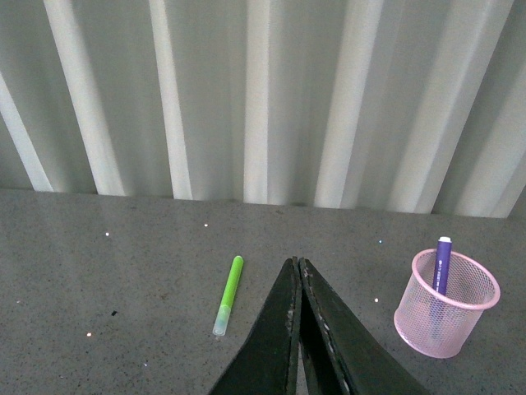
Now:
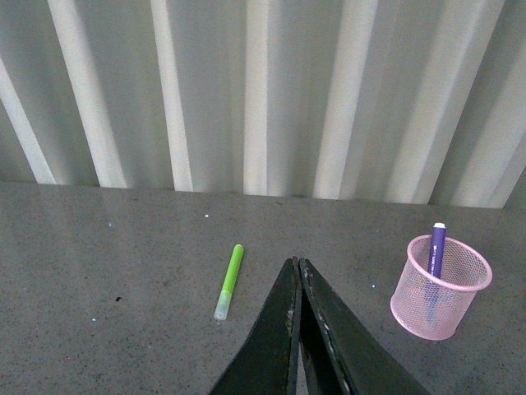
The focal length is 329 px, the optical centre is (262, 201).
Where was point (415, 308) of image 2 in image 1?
[420, 324]
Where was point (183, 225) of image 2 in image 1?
[182, 235]
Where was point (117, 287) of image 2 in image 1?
[113, 300]
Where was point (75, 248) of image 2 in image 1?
[71, 259]
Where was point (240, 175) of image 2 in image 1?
[240, 183]
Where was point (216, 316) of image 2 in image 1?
[215, 332]
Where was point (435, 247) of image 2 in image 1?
[440, 261]
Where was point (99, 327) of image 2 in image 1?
[93, 344]
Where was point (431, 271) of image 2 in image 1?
[436, 287]
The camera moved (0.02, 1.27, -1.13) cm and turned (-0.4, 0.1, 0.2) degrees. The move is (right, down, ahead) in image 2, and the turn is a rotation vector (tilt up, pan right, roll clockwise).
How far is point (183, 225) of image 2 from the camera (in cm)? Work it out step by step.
In image 1: (182, 235)
Lens distortion: small
With the camera's turn undone = (182, 235) rotated by (0.4, -0.1, -0.2) degrees = (182, 233)
Disparity in y = 233 - 225 = 8 px, too small to triangulate
Depth by eye ~ 57.7 cm
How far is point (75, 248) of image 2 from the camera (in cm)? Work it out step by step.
In image 1: (71, 259)
Lens distortion: small
With the camera's turn undone = (71, 259) rotated by (0.4, -0.1, -0.2) degrees = (71, 257)
Disparity in y = 257 - 248 = 9 px, too small to triangulate
Depth by eye ~ 51.5 cm
